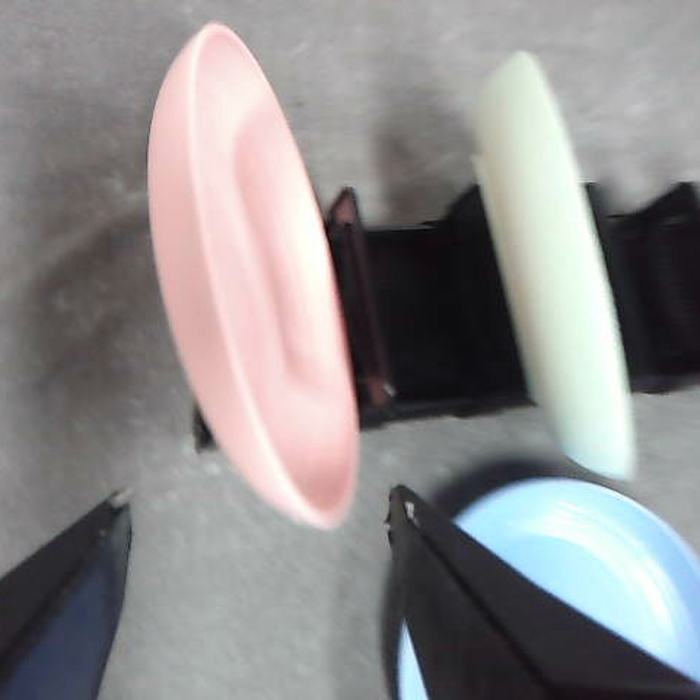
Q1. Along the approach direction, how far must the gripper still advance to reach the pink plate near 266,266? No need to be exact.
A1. roughly 20 centimetres

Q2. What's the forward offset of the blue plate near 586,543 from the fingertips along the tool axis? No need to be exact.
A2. roughly 21 centimetres

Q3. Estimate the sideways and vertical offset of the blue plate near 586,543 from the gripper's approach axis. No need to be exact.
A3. right 19 centimetres and down 17 centimetres

